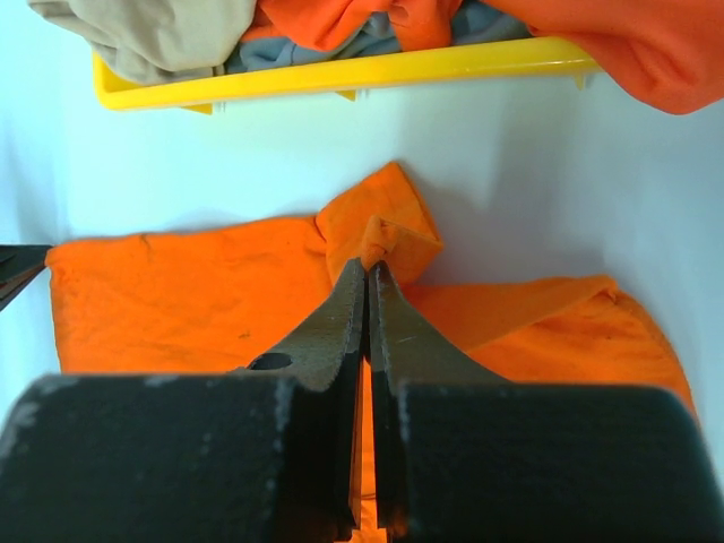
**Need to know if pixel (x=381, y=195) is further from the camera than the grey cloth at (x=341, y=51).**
yes

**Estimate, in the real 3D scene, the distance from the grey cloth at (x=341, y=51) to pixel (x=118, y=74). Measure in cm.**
It's about 14.8 cm.

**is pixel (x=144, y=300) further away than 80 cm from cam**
no

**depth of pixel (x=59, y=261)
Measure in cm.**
Close to 42.9 cm.

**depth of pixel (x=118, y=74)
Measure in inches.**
Close to 10.1 in.

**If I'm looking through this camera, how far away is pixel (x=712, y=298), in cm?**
It's 20.8 cm away.

